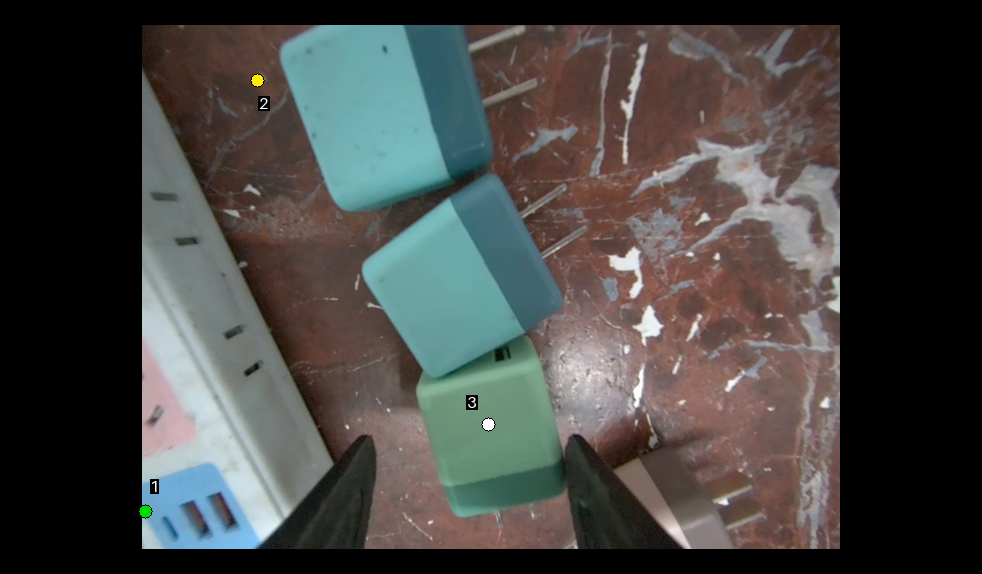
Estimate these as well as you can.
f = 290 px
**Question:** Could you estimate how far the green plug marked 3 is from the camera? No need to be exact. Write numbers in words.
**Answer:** nine centimetres

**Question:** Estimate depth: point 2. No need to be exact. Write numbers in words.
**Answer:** nine centimetres

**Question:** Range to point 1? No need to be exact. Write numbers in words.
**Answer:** nine centimetres

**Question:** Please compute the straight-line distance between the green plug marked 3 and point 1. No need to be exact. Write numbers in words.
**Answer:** twelve centimetres

